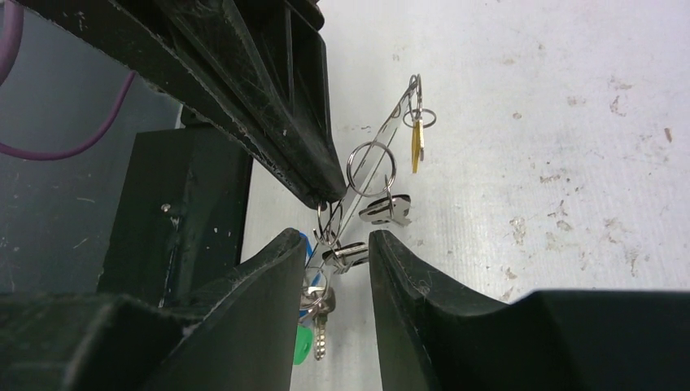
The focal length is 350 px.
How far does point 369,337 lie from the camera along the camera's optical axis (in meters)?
0.26

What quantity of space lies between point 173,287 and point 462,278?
0.786 ft

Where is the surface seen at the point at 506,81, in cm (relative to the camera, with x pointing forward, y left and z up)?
(31.5, -14.7, 10.1)

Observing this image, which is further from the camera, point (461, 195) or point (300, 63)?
point (461, 195)

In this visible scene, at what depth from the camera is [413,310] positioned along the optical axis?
0.219 ft

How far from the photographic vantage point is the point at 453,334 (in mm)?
46

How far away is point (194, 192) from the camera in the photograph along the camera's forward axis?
334 mm

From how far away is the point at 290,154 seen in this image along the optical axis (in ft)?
0.41

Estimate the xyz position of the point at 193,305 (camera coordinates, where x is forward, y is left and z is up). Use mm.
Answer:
(69, 29, -22)

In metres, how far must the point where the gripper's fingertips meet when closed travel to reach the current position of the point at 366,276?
0.14

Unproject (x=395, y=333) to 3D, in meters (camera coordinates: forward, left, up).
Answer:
(0.079, -0.012, -0.031)

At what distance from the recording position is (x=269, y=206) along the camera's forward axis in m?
0.32

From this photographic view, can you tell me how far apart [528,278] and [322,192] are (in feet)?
0.64

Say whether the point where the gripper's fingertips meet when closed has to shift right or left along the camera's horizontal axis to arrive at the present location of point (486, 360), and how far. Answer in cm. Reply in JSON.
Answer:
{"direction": "right", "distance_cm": 1.9}

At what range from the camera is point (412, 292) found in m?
0.08

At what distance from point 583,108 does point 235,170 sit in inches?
12.19

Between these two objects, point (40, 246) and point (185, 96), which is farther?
point (40, 246)

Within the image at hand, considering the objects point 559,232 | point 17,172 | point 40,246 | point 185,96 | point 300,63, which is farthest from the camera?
point 17,172

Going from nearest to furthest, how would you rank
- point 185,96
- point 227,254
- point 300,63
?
1. point 185,96
2. point 300,63
3. point 227,254

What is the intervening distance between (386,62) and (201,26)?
0.27 m

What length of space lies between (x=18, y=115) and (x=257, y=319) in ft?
1.74

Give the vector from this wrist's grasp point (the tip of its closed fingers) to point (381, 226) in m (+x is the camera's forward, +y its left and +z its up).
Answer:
(0.140, -0.035, -0.008)

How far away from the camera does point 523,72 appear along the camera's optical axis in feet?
1.03

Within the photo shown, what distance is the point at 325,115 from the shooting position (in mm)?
148

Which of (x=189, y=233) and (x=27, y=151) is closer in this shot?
(x=189, y=233)

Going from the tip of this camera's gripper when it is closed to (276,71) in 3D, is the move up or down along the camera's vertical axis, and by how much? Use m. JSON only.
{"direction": "up", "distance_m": 0.066}

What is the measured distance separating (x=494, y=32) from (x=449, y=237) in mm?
209
